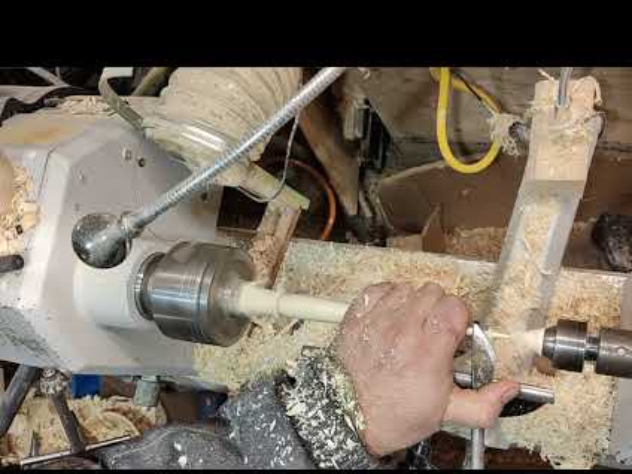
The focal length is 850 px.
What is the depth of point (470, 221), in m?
1.431
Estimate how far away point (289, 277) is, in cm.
107.9
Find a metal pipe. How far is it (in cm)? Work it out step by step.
Pixel: (122, 228)
Edge pixels: (81, 258), (346, 67)
Size in the image = √((346 - 81)² + (258 - 67)²) = 327 px
Actual size ≈ 30.4 cm
Distance = focal length × actual size / size in the image = 850 × 30.4 / 327 = 79.0 cm
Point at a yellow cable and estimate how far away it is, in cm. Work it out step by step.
Pixel: (443, 124)
Edge pixels: (444, 67), (473, 172)
Size in the image = √((473 - 444)² + (172 - 67)²) = 109 px
Actual size ≈ 13.3 cm
Distance = focal length × actual size / size in the image = 850 × 13.3 / 109 = 103.7 cm
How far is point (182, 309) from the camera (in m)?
0.823
